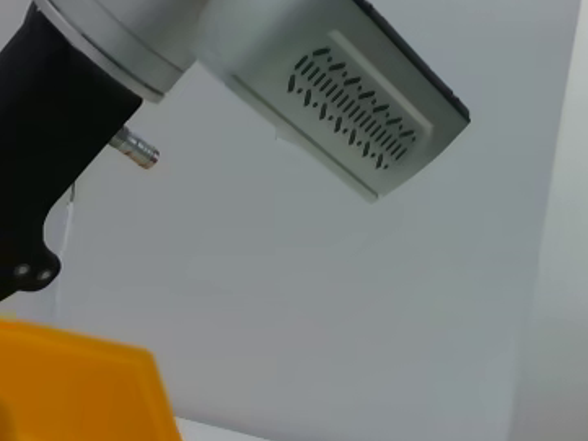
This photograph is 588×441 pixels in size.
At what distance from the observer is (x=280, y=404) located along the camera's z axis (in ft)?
2.787

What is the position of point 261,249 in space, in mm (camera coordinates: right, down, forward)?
(-28, 25, 853)

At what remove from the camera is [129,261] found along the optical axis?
880mm

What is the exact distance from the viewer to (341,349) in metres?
0.839

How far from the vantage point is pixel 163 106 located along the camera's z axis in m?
0.873

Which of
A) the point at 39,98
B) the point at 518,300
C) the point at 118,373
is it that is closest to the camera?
the point at 39,98

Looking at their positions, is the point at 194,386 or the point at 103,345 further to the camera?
the point at 194,386

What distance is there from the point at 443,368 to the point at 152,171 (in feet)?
0.986

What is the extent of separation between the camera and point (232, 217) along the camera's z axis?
2.817 ft

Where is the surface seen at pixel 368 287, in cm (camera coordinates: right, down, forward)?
(6.2, 5.6, 83.4)

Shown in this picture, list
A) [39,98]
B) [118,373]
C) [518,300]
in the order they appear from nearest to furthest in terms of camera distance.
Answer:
[39,98]
[118,373]
[518,300]

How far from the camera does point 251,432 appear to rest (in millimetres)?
853

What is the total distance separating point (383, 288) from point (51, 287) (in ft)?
0.974

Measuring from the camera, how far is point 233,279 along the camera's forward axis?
85.8 cm

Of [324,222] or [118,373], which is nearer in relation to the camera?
[118,373]

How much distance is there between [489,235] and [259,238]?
0.621 ft

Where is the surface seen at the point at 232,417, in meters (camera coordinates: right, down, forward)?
(-0.054, 0.170, 0.858)

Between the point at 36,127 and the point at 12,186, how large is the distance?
2.4 centimetres

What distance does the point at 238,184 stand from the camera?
2.813 ft

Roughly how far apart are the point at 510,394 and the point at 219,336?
24.4 centimetres

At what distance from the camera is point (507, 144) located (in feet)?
2.672

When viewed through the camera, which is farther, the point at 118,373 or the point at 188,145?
the point at 188,145

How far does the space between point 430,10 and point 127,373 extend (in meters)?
0.445
